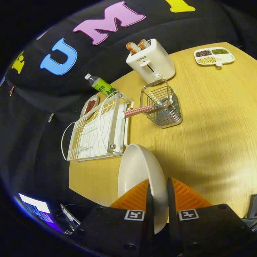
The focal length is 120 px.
Taking depth into account, the spoon at pixel (140,111) and the white dish rack at pixel (97,130) are 34.5cm apart.
Relative to the camera, the spot at (241,181) sits at a depth of 12.1cm.
Comparing the white dish rack at pixel (97,130) and the spoon at pixel (140,111), the smaller distance from the camera belongs to the spoon.
Depth comparison of the spot at (152,195) and the spot at (251,120): the farther is the spot at (251,120).
Of the pair the spot at (144,49) and the spot at (180,53), the one farther out is the spot at (180,53).
Along the camera's viewing axis, the spot at (172,120) is 28.0cm out.
The straight-line distance between the spot at (242,64) and the spot at (241,181) is 42.4cm.
The estimated depth of the spot at (242,64) from the camera is 18.7cm.
